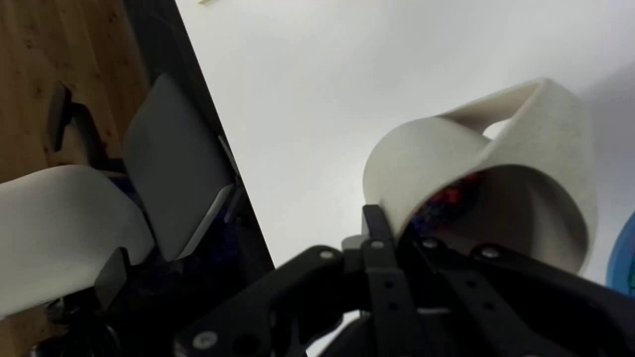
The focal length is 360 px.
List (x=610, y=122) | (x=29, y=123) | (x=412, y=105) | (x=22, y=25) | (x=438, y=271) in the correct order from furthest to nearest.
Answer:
(x=22, y=25) → (x=29, y=123) → (x=412, y=105) → (x=610, y=122) → (x=438, y=271)

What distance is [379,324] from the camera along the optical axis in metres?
0.081

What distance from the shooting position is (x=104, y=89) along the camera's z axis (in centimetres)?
233.6

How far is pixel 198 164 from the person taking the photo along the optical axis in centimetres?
113.4

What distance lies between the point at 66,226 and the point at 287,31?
1163mm

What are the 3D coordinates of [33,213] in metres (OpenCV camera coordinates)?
(-0.939, 0.108, 1.193)

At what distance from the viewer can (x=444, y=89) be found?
319 mm

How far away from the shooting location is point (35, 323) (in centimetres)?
157.6

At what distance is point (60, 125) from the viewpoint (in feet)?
4.210

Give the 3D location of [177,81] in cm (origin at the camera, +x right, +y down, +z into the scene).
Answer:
(-48.7, -34.0, 124.1)

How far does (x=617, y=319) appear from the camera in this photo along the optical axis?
0.298 ft

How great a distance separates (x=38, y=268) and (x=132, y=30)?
6.526 feet

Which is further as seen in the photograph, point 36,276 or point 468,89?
point 36,276

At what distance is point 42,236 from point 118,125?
4.205 feet

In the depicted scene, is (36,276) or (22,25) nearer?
(36,276)

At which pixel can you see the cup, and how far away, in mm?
(426, 153), 154 mm

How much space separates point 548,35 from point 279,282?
10.79 inches

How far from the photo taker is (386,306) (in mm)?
89
